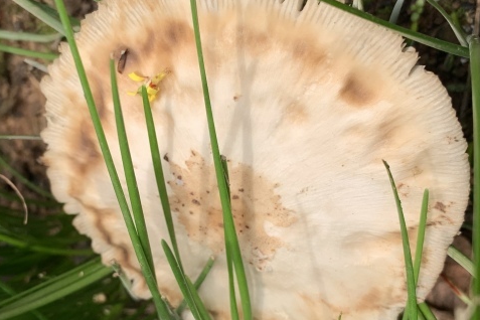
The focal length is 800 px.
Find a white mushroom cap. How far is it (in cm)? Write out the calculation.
Pixel: (271, 148)
Edges: (63, 45), (444, 250)
Span in pixels = √((444 - 63)² + (250 - 45)²) = 433 px
Actual span ≈ 9.3 cm
Depth = focal length · actual span / span in pixels = 800 · 9.3 / 433 = 17.2 cm
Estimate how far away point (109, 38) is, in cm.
17.7
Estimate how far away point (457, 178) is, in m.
0.162
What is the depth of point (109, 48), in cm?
17.8
